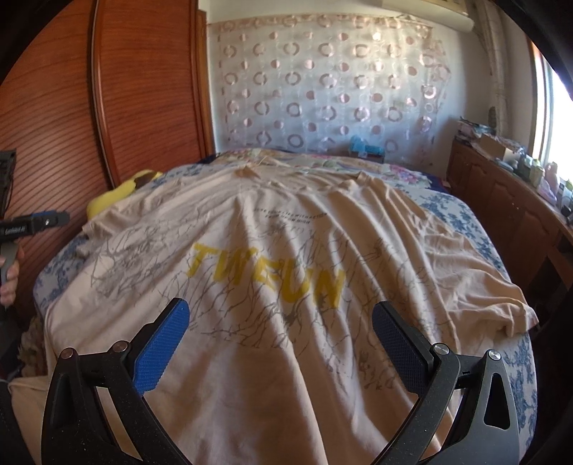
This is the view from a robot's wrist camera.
The Euclidean distance from the spot at (449,150) to the cream T-shirt @ (286,250) measures 226.1 centimeters.
Taking depth into account, the spot at (422,107) and the spot at (152,368) are 222.7 centimeters apart.
The spot at (449,150) is at a depth of 154.3 centimeters.
The image puts the spot at (422,107) at a depth of 140.3 centimeters.
